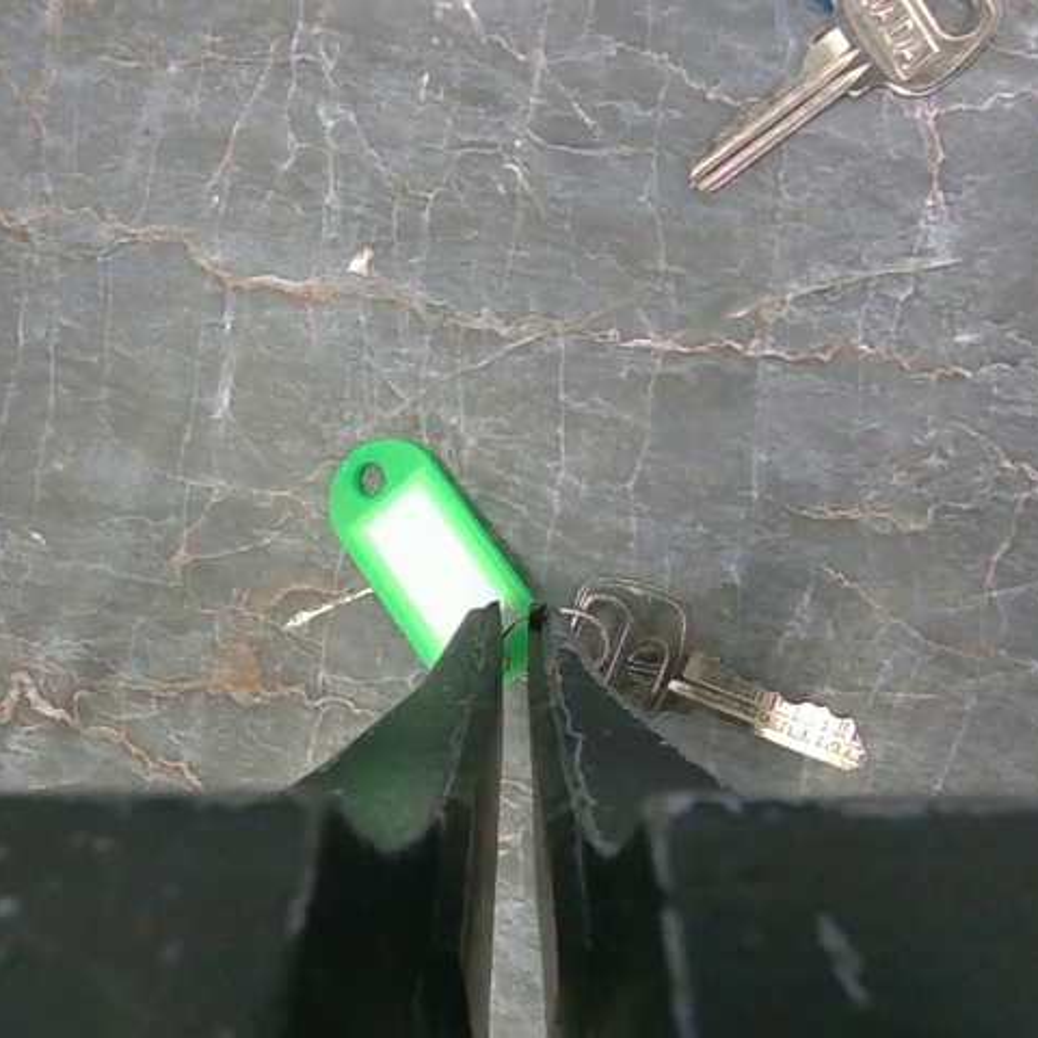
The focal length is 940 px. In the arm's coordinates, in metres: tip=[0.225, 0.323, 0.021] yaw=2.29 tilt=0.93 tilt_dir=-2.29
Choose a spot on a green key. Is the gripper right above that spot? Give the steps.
Green key: at (431, 546)
Where the gripper would land: (529, 621)
Offset right in the picture ≈ -0.016 m
Offset up in the picture ≈ 0.013 m
Picture right, in the arm's axes = (cos(yaw), sin(yaw)) = (cos(2.29), sin(2.29)) = (-0.659, 0.752)
Picture up, in the arm's axes = (-sin(yaw), cos(yaw)) = (-0.752, -0.659)
Move = offset right × picture right + offset up × picture up = -0.016 × (-0.659, 0.752) + 0.013 × (-0.752, -0.659) = (0.001, -0.021) m
Target = tip + move = (0.225, 0.323) + (0.001, -0.021) = (0.226, 0.302) m
Length of the move = √(0.001² + (-0.021)²) = 0.021 m
Lined up (within 0.02 m)? 0.021 ≥ 0.02, so no
